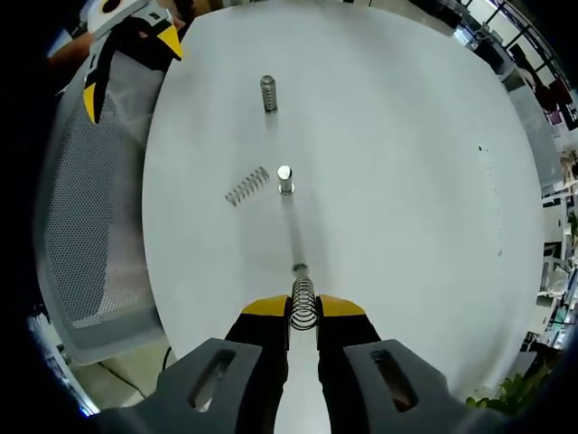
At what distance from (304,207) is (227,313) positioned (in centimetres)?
15.0

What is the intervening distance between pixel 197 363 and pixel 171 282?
19.4cm

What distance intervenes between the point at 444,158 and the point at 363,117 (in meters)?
0.145

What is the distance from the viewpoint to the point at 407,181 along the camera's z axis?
0.695ft

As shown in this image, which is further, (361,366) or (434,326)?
(434,326)

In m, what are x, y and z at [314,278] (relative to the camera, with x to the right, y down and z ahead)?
(0.019, 0.069, 0.195)

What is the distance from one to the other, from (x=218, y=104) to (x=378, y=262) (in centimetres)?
28.7

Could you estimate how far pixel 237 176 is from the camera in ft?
0.671

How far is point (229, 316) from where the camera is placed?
18.7 cm

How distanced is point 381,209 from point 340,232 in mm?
57

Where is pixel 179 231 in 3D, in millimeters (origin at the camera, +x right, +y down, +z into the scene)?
(-139, 21, 196)

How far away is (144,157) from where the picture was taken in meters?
0.209

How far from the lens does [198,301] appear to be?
0.616ft

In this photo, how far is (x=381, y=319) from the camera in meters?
0.192

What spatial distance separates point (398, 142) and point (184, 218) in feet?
0.939

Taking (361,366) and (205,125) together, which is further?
(205,125)

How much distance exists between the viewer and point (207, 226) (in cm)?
19.8

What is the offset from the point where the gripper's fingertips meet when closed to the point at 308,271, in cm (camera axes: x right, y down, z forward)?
(0.8, -0.1, 6.9)

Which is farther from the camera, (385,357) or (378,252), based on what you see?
(378,252)

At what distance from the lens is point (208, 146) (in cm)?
20.8

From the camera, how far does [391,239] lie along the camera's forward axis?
20.3cm

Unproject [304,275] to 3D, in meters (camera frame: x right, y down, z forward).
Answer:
(0.009, 0.064, 0.192)

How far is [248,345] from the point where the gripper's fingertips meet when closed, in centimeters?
7.4

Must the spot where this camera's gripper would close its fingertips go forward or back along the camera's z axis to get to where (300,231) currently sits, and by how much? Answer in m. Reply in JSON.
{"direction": "forward", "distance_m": 0.075}

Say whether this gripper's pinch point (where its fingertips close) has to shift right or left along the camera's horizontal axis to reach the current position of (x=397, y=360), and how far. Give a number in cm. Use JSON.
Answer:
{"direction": "right", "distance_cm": 2.9}
